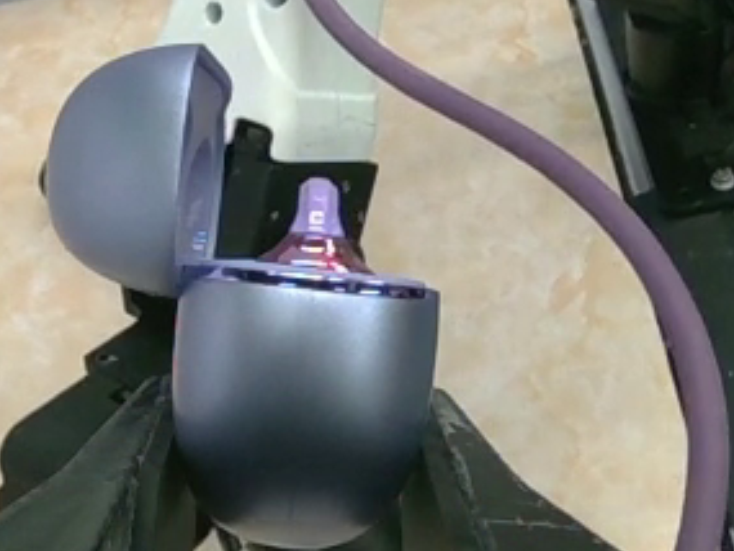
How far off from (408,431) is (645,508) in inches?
17.15

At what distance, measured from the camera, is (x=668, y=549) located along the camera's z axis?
0.51 metres

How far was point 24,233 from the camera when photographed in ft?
2.36

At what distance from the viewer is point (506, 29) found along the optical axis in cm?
74.3

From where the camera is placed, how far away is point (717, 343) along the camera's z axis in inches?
22.20

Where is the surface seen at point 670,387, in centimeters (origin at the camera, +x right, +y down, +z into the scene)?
(14.8, 5.5, 55.7)

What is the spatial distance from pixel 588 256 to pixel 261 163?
32.6 centimetres

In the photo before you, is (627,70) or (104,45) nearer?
(627,70)

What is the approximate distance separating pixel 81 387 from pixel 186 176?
0.24 meters

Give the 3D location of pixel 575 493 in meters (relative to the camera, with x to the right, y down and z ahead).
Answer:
(0.097, 0.103, 0.533)

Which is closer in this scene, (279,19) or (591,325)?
(279,19)

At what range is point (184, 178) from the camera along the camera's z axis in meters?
0.13

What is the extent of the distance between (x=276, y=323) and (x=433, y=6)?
69.4 cm

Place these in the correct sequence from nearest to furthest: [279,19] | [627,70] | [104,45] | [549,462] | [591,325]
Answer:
[279,19]
[549,462]
[591,325]
[627,70]
[104,45]

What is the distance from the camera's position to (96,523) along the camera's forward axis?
0.305 ft

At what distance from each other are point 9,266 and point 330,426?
2.085ft

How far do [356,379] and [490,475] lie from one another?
1.6 cm

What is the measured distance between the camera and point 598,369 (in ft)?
1.87

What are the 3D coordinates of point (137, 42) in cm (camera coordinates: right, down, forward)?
(-17.2, -17.3, 81.9)

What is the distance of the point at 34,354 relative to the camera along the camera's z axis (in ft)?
2.14

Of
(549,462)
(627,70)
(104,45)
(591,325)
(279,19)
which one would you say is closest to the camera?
(279,19)

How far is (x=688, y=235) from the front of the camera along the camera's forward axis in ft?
1.99
